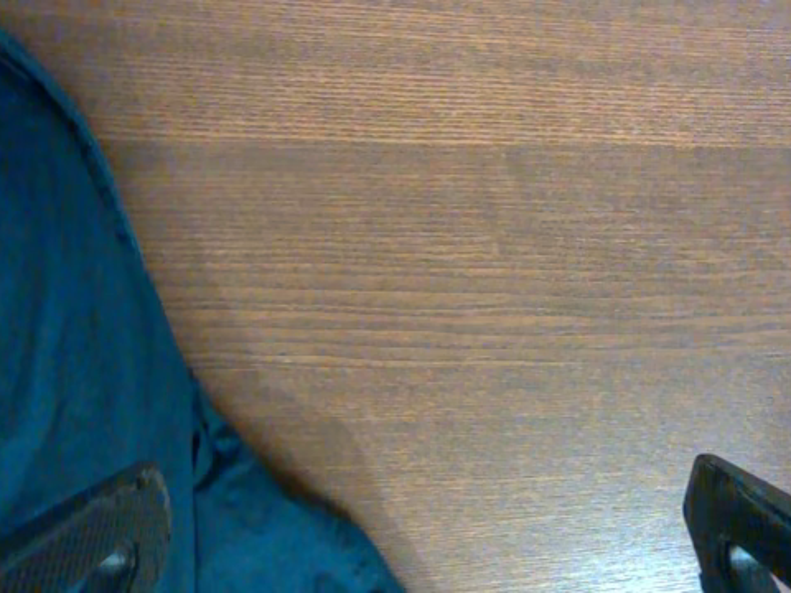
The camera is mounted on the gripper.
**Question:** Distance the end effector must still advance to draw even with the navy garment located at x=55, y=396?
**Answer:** ~10.1 cm

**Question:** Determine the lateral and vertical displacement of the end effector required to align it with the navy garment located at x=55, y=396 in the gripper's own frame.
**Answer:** left 14.9 cm and down 5.6 cm

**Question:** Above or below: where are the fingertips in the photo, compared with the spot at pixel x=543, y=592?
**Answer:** above

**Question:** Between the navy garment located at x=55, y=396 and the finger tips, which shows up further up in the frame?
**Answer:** the navy garment located at x=55, y=396

